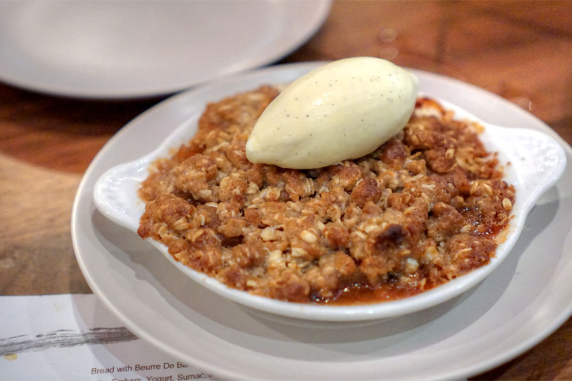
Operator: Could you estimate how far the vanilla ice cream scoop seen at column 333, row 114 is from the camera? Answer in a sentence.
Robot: The vanilla ice cream scoop seen at column 333, row 114 appears at a camera distance of 0.251 metres.
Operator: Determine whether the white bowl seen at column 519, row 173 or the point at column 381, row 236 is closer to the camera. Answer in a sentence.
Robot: Between the white bowl seen at column 519, row 173 and the point at column 381, row 236, the one that comes first in depth is the point at column 381, row 236.
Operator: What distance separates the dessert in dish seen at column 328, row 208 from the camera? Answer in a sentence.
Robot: The dessert in dish seen at column 328, row 208 appears at a camera distance of 0.239 metres.
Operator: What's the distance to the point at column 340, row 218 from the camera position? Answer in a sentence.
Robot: The point at column 340, row 218 has a depth from the camera of 0.238 metres.
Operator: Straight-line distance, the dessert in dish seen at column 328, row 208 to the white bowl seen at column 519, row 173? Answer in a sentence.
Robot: Between the dessert in dish seen at column 328, row 208 and the white bowl seen at column 519, row 173, the distance is 0.080 metres.
